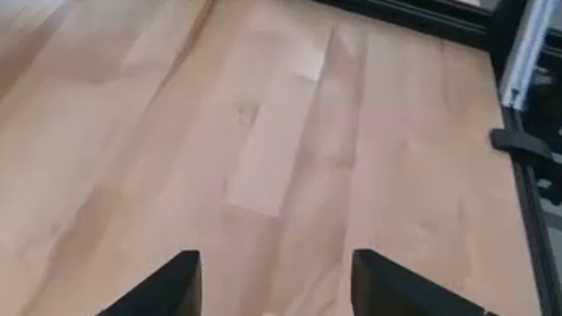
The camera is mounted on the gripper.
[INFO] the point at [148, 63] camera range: 18.5 in
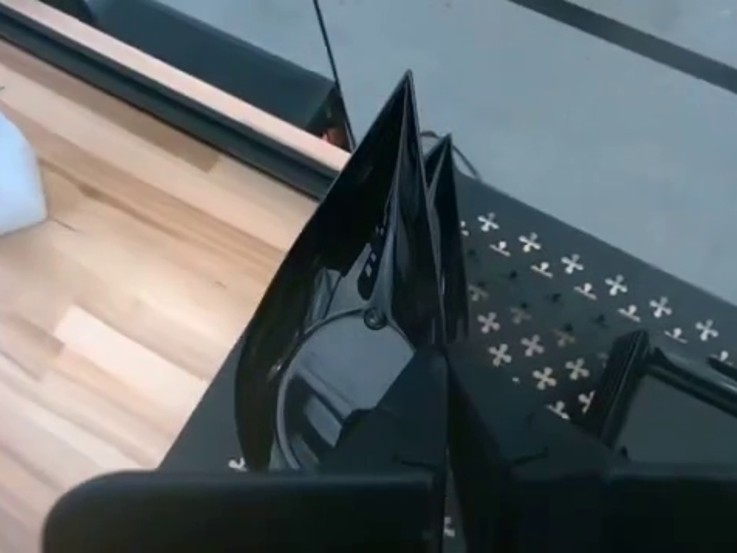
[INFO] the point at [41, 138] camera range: 14.2 in
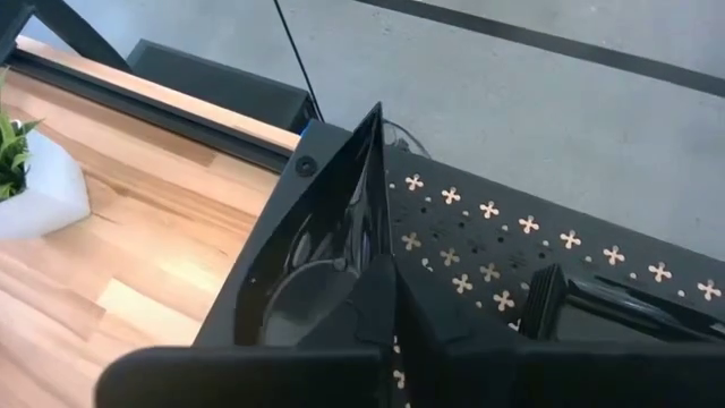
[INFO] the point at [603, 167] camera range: 45.2 in
